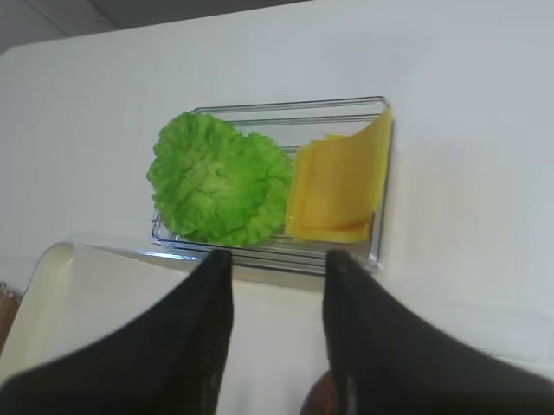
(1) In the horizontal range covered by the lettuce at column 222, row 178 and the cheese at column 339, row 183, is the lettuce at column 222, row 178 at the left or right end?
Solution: left
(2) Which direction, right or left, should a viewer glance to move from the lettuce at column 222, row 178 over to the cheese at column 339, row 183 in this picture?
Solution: right
